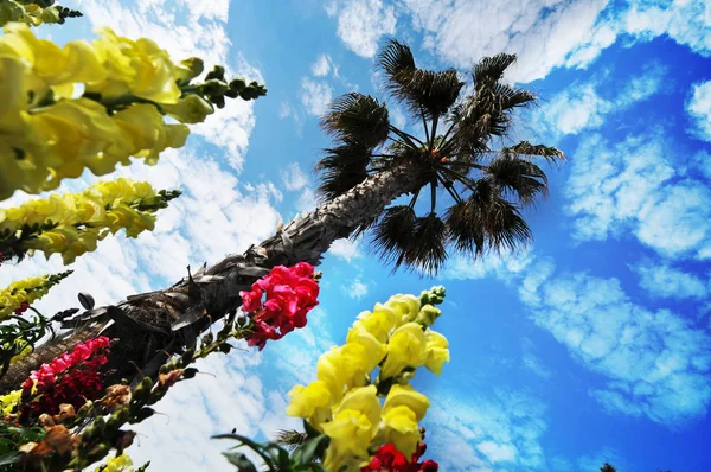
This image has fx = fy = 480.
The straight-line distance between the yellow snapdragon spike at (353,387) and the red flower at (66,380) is 32.7 cm.
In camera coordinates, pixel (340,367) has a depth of 25.5 cm.
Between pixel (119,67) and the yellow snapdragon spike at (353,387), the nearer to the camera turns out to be pixel (119,67).
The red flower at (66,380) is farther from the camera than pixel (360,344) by 18.4 cm.
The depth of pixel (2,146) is 18.5 cm.
